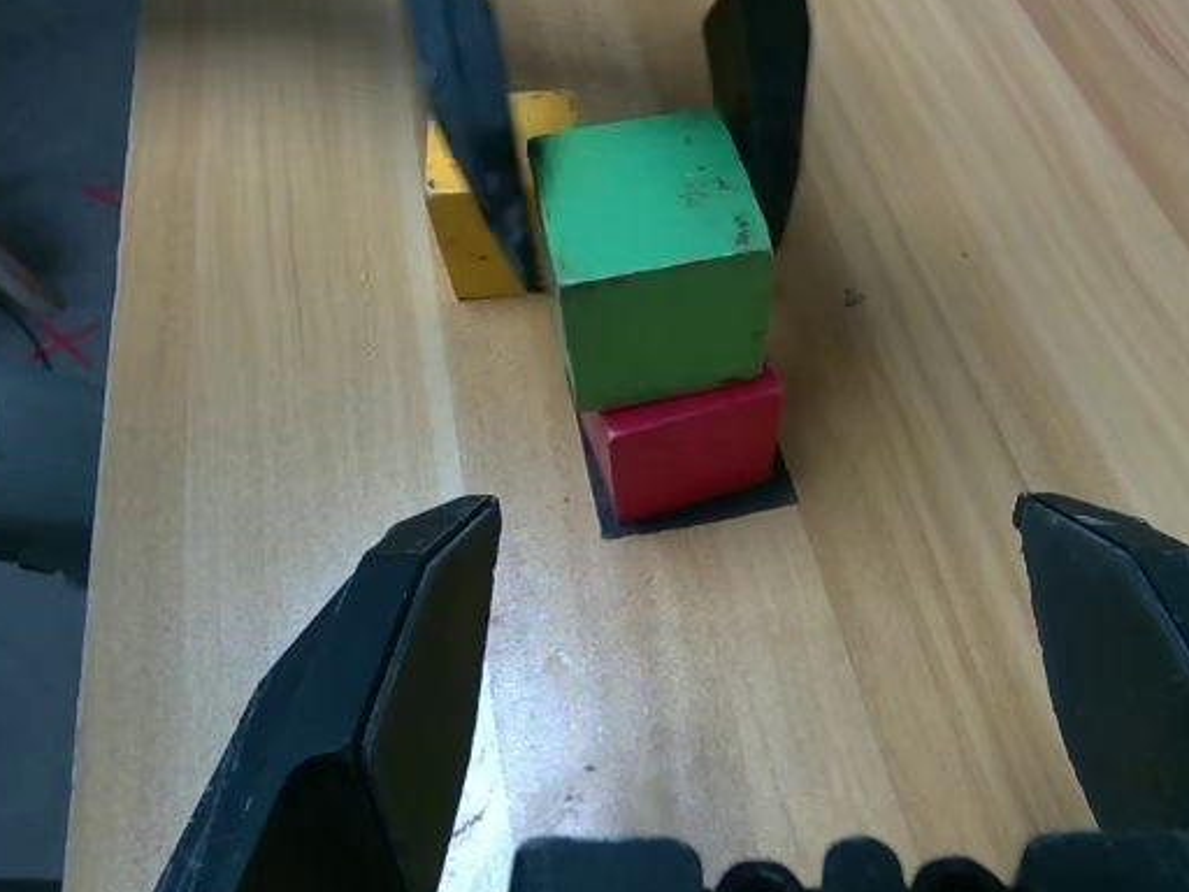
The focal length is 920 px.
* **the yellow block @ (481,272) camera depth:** 24.8 cm.
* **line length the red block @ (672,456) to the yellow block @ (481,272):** 8.6 cm.
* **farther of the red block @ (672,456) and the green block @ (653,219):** The red block.
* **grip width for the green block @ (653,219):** 3.9 cm.
